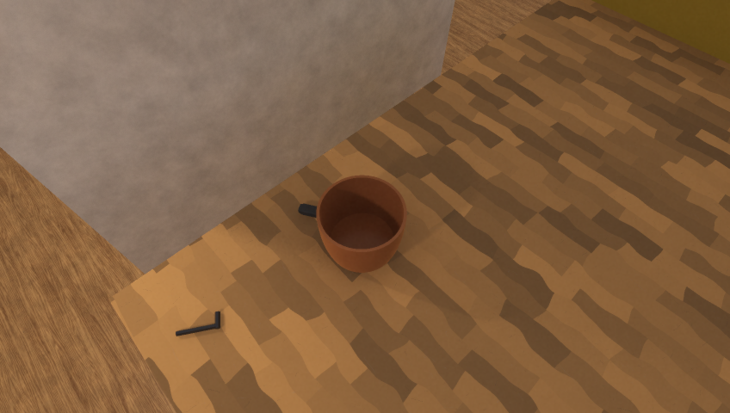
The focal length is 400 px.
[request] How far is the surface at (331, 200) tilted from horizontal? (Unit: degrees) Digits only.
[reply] 87
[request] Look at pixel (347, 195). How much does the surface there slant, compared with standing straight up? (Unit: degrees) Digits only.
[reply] 4
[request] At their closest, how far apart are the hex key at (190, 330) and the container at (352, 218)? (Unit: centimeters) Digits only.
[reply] 16.7
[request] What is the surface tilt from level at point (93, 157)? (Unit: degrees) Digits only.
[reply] 90
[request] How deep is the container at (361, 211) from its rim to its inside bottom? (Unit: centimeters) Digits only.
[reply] 8.2
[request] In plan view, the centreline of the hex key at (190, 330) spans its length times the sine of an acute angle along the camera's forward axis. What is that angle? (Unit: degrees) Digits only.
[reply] 12
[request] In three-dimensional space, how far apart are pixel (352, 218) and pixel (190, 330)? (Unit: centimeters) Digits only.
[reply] 27.6
